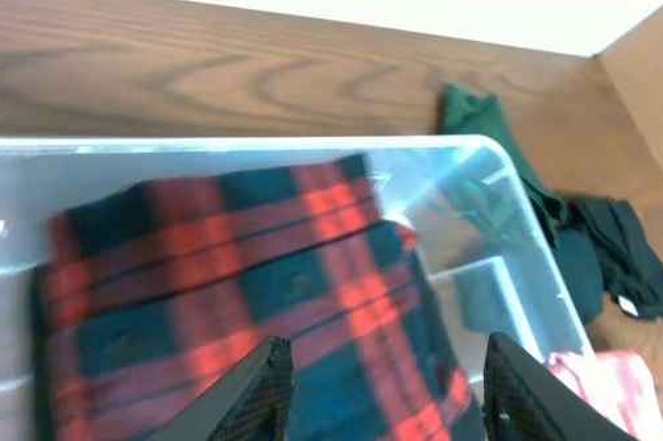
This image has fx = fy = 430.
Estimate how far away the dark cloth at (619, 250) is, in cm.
62.5
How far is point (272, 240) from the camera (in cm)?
23.0
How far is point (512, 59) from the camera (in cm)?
74.8
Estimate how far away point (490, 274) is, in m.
0.36
